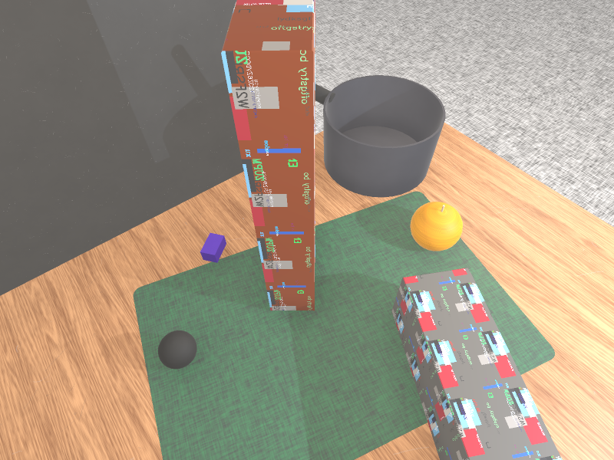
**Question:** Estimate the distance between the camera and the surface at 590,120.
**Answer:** Somewhere near 212.2 centimetres.

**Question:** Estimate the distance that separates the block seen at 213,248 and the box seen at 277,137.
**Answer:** About 27.4 centimetres apart.

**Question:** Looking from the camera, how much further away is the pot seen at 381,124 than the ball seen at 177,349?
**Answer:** It's 26.9 centimetres deeper.

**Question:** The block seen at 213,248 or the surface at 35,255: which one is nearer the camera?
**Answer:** The block seen at 213,248, by the look of it.

